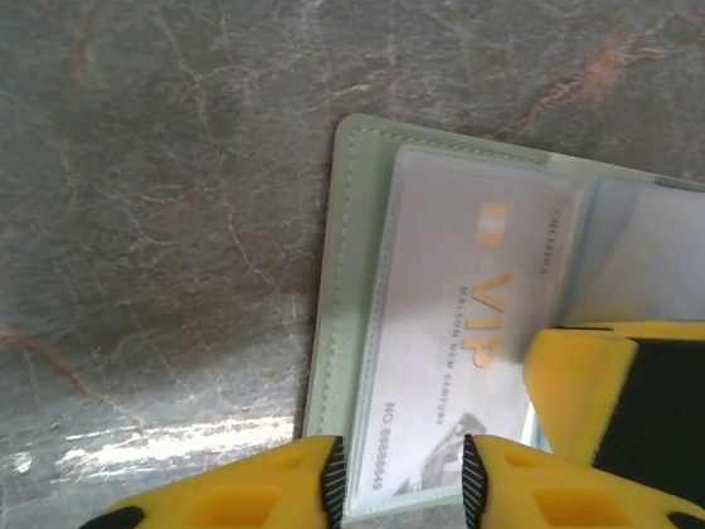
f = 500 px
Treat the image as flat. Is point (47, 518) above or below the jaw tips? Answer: below
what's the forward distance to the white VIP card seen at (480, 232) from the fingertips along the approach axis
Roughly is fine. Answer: 5 centimetres
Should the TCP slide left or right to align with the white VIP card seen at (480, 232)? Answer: right
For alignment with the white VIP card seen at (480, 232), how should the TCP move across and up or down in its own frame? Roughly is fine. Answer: 2 centimetres to the right; 3 centimetres up
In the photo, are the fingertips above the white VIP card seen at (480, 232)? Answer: no
